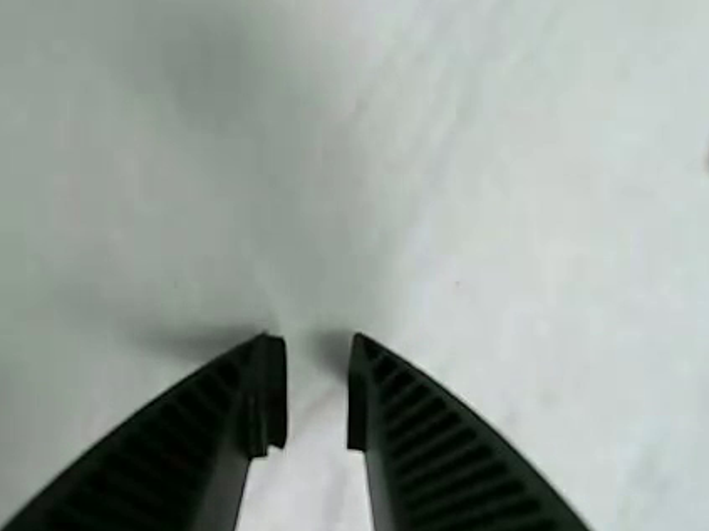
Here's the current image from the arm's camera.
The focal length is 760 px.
[INFO] the spot at pixel (170, 528) vs the spot at pixel (411, 257) nearer: the spot at pixel (170, 528)
[INFO] camera distance the spot at pixel (466, 190) minus the spot at pixel (257, 416): 3 cm
[INFO] the spot at pixel (84, 411) z distance from camera: 16 cm
[INFO] the spot at pixel (10, 52) camera distance: 13 cm
[INFO] straight-line distance the spot at pixel (411, 257) to the spot at pixel (466, 190): 2 cm
